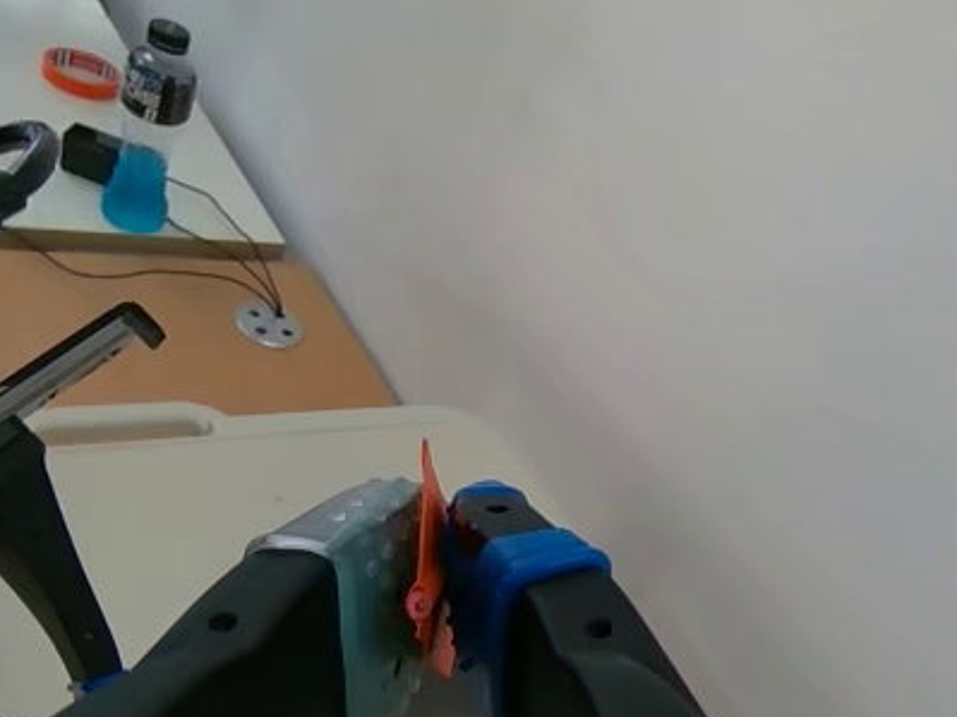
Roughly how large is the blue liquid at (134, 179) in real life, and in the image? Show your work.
Real span ≈ 9.0 cm
Opposite edges: (134, 145), (134, 231)
Apparent span = 231 − 145 = 86 px
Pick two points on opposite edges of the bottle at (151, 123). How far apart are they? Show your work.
Real span ≈ 22.4 cm
Opposite edges: (133, 231), (170, 21)
Apparent span = √((170 − 133)² + (231 − 21)²) = 213 px
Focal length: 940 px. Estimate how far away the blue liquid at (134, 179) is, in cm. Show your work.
Depth = focal length × real span / apparent span = 940 × 9.0 / 86 = 98.4 cm
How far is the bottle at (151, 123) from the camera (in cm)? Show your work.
Depth = focal length × real span / apparent span = 940 × 22.4 / 213 = 98.9 cm
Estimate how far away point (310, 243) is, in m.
1.140
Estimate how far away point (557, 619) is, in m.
0.093
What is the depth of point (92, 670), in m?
0.218
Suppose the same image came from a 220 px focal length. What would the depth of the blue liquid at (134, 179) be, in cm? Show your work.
Depth = focal length × real span / apparent span = 220 × 9.0 / 86 = 23.0 cm
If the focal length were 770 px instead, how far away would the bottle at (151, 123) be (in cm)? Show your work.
Depth = focal length × real span / apparent span = 770 × 22.4 / 213 = 81.0 cm
